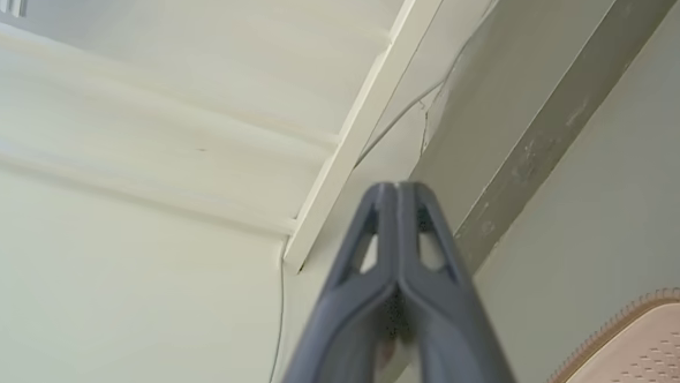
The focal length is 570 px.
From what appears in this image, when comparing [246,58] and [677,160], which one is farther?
[246,58]

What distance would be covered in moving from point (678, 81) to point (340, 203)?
630 millimetres

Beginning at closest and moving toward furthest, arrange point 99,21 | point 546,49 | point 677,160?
point 677,160 < point 546,49 < point 99,21

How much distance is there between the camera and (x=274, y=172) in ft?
3.438

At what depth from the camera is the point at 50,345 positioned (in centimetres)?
89.9

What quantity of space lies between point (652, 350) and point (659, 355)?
0.011 m

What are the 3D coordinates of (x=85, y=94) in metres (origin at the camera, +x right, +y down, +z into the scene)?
(-0.418, -0.162, 0.948)

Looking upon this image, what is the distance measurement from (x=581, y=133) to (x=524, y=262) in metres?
0.191

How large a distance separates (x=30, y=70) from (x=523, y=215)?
2.640ft

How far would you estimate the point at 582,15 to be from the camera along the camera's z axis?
26.74 inches

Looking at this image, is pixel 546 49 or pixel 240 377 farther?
pixel 240 377

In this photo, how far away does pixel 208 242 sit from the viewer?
99.4cm

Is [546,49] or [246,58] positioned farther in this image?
[246,58]

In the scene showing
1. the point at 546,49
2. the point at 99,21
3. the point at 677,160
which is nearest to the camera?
the point at 677,160

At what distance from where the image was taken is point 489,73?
873mm

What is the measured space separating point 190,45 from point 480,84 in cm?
51.8

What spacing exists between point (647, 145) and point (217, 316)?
718 millimetres

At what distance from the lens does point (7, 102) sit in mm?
906

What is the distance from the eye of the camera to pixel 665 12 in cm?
63.2

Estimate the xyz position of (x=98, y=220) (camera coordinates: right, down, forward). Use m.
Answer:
(-0.386, 0.046, 0.939)

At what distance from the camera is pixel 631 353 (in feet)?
1.453

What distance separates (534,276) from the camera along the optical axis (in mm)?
741

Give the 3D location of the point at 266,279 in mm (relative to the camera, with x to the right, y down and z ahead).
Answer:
(-126, 155, 1022)
